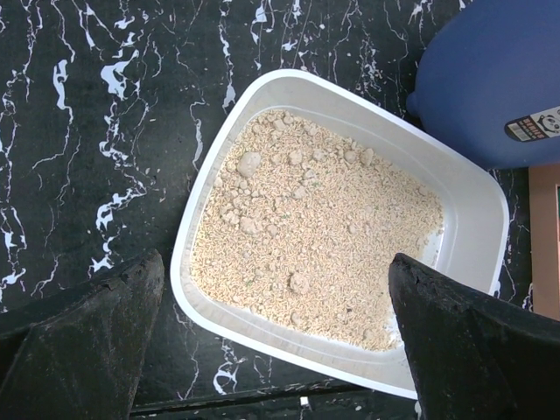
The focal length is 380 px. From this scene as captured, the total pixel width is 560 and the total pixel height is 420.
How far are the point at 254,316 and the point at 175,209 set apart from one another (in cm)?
15.1

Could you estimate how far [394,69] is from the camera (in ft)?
1.67

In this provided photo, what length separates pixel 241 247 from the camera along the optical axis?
428mm

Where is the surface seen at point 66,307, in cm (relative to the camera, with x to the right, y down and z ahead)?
(-5.0, 2.3, 8.7)

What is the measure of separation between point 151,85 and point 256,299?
269 mm

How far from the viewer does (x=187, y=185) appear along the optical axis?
0.43 metres

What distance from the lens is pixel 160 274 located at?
14.9cm

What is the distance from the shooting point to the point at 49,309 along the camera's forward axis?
0.09 metres

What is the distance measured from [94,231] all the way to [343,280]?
11.33 inches

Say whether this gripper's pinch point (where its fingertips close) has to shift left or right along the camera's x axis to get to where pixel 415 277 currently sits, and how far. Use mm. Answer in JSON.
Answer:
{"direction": "right", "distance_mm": 45}

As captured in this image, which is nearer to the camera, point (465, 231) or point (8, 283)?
point (8, 283)

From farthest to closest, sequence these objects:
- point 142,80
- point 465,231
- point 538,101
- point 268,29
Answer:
1. point 465,231
2. point 268,29
3. point 142,80
4. point 538,101

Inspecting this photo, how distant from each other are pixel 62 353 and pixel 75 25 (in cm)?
42.8

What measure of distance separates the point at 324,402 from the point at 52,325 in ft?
1.49

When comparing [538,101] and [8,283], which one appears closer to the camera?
[538,101]

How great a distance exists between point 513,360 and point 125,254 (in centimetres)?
39.7

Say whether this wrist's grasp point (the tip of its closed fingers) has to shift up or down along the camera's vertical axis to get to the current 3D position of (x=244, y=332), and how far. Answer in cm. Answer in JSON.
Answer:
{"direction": "down", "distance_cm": 10.1}

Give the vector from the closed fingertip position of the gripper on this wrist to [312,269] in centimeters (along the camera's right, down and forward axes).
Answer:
(4.1, 5.2, 30.0)

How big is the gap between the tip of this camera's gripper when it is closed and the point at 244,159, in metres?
0.28

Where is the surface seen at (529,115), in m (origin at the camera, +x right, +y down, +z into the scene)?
(0.231, -0.087, 0.346)

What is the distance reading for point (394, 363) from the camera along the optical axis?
0.47 m

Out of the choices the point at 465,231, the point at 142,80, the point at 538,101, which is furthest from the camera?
the point at 465,231

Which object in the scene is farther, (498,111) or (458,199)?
(458,199)

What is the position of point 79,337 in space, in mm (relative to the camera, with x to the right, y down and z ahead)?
(-46, 29, 86)

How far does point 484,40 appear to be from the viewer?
36.6cm

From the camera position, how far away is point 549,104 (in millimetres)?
324

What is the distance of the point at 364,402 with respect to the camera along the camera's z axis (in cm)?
47.9
